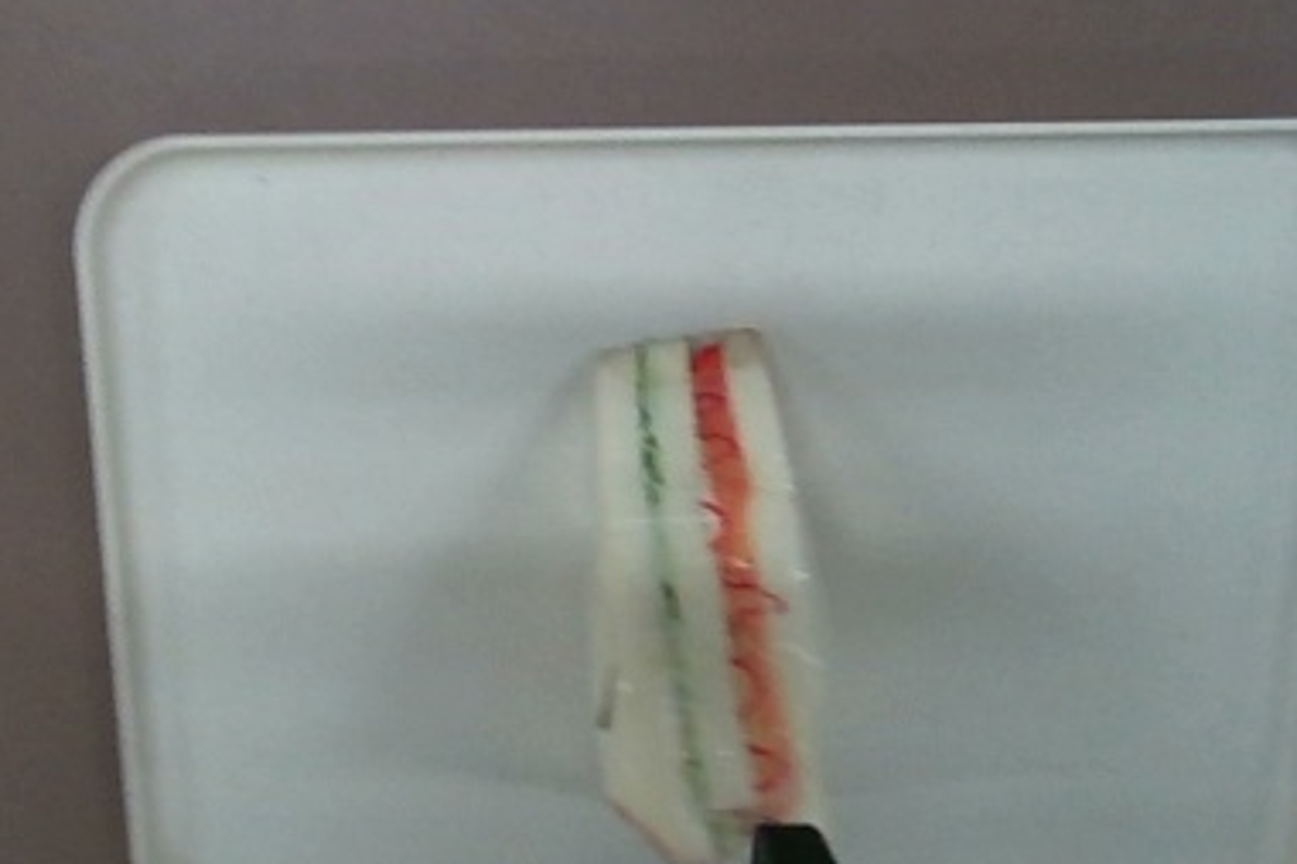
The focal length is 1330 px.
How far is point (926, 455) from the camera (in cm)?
39.6
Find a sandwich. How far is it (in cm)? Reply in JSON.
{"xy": [701, 602], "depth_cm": 34.5}
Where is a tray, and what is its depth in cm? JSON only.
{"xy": [329, 602], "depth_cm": 41.7}
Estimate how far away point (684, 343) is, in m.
0.389
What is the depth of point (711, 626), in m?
0.341
